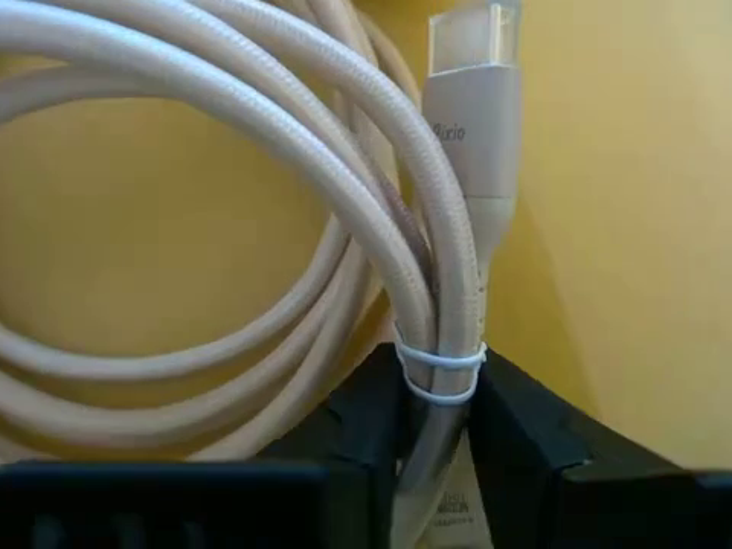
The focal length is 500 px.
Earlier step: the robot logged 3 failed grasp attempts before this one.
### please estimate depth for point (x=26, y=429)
0.118m

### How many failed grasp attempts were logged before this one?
There were 3 failed grasp attempts logged.

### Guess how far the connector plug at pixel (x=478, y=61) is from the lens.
0.088m

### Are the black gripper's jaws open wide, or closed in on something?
The jaws are closed in around the bundled cable.

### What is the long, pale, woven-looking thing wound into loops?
It is a coiled cable with a braided covering.

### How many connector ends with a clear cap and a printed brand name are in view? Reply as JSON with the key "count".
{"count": 1}

